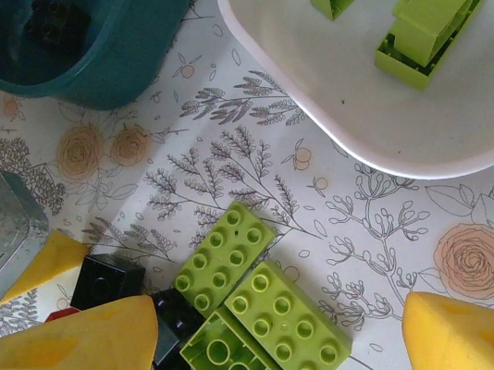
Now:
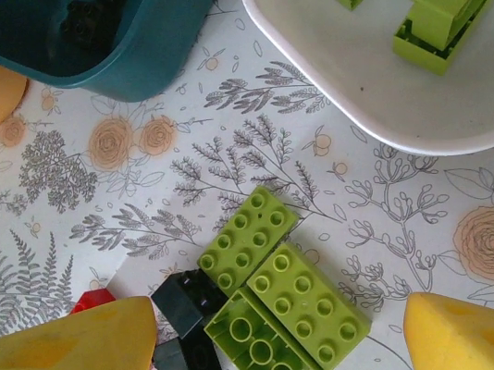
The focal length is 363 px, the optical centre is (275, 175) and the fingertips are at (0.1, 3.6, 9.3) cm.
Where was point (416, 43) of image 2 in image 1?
[398, 58]
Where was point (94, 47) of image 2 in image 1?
[62, 51]
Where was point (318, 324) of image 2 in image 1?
[298, 346]
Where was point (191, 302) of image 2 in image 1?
[165, 325]
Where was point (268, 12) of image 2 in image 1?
[247, 23]
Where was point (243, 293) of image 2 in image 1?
[221, 314]
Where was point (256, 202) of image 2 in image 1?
[232, 218]
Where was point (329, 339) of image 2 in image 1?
[310, 361]
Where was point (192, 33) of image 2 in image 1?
[168, 38]
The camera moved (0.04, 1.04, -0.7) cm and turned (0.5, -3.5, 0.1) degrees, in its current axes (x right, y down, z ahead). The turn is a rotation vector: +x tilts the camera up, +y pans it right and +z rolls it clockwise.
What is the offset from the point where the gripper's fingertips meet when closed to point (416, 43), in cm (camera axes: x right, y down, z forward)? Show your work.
Same point in image 1: (398, 58)
Lens distortion: small
With the camera's turn undone = (398, 58) rotated by (-0.5, 3.5, -0.1) degrees = (423, 59)
Shift in y = 59 - 43 = 16 px
Pixels from centre = 59 - 175 = -116 px
Depth = (focal length * move down - pixels from centre * move ahead) / shift = (363 * 1.04 - (-116) * (-0.7)) / 16 = (377.52 - 81.2) / 16 = 296.32 / 16 = 18.5 cm
Right of the camera ~ 7.3 cm
Down from the camera ~ -6.9 cm
Offset = (right, down, depth) - fingertips = (7.3, -6.9, 18.5) - (0.1, 3.6, 9.3) = (7.2, -10.5, 9.2) cm
Between the fingers? no
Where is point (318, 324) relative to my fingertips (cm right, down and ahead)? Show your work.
Same point in image 1: (298, 346)
Lens distortion: small
With the camera's turn undone = (298, 346) rotated by (-0.5, 3.5, -0.1) degrees = (321, 351)
Shift in y = 351 - 324 = 27 px
Pixels from centre = 351 - 175 = 176 px
Depth = (focal length * move down - pixels from centre * move ahead) / shift = (363 * 1.04 - 176 * (-0.7)) / 27 = (377.52 - (-123.2)) / 27 = 500.72 / 27 = 18.5 cm
Right of the camera = (x - centre x) * depth / focal length = (318 - 275) * 18.5 / 363 = 2.2 cm
Down from the camera = (y - centre y) * depth / focal length = (324 - 175) * 18.5 / 363 = 7.6 cm
Offset = (right, down, depth) - fingertips = (2.2, 7.6, 18.5) - (0.1, 3.6, 9.3) = (2.1, 4.0, 9.2) cm
Between the fingers? no
